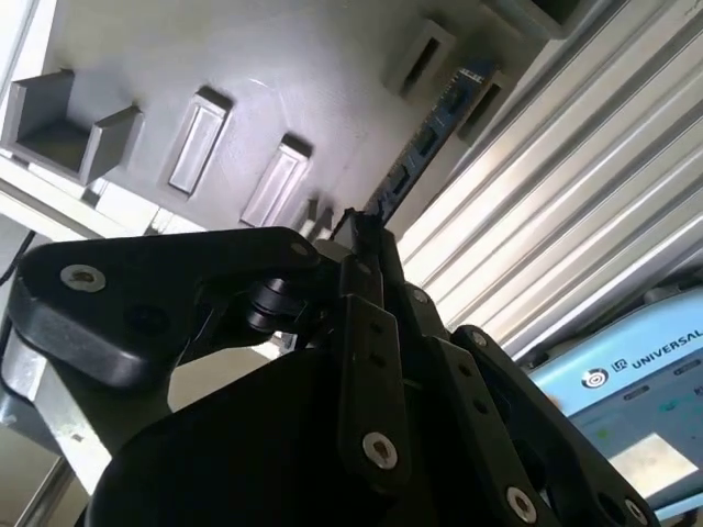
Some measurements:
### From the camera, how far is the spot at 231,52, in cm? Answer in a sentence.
Seen from the camera, the spot at 231,52 lies at a depth of 21.0 centimeters.

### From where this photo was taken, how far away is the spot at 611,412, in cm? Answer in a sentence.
The spot at 611,412 sits 31.3 centimeters from the camera.

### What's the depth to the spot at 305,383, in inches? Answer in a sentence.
The range from the camera to the spot at 305,383 is 3.1 inches.

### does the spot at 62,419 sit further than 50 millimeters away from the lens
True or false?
True.

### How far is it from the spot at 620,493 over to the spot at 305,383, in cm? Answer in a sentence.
Going straight from the spot at 620,493 to the spot at 305,383 covers 6.3 centimeters.

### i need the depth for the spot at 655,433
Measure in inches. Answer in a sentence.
In this image, the depth of the spot at 655,433 is roughly 12.8 inches.

